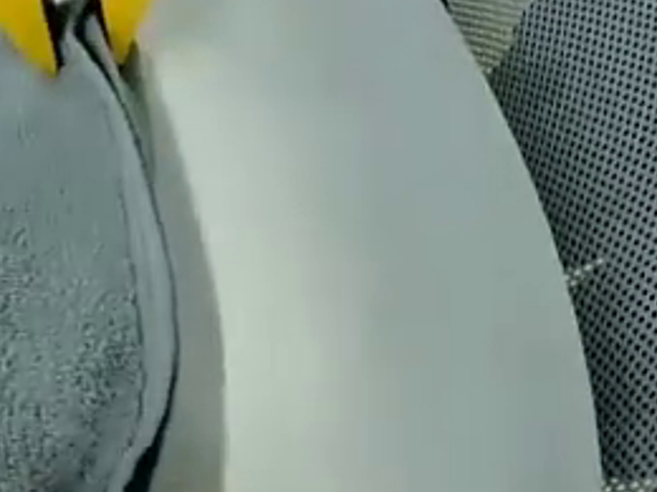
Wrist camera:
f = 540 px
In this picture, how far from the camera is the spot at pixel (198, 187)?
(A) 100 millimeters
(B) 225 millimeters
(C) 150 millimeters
(C)

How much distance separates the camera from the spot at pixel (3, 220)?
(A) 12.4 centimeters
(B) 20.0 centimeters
(A)

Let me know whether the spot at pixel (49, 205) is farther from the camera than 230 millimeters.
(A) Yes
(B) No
(B)

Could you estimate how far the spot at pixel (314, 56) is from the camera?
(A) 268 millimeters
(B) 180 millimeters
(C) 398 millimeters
(B)

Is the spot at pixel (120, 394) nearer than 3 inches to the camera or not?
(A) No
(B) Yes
(A)

